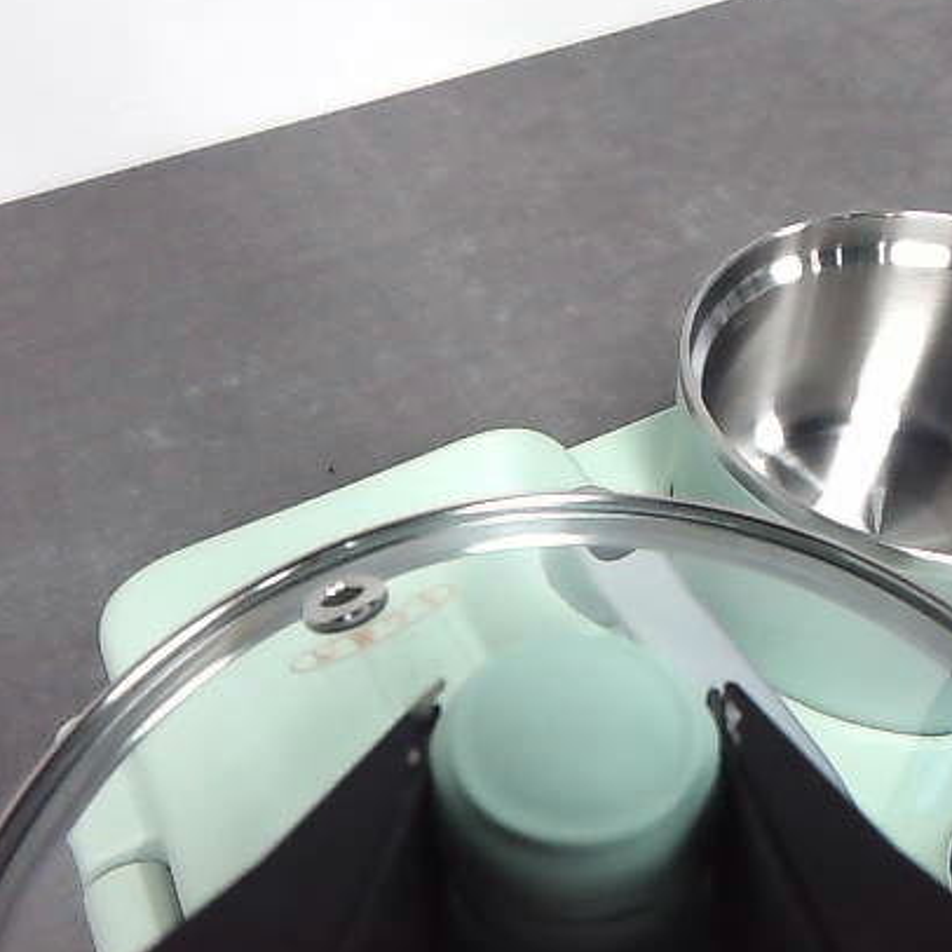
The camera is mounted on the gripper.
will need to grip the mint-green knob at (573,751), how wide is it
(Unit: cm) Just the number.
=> 3
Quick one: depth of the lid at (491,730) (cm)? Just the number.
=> 11
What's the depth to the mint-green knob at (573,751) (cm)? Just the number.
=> 10
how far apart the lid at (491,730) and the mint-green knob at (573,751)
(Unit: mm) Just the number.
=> 9
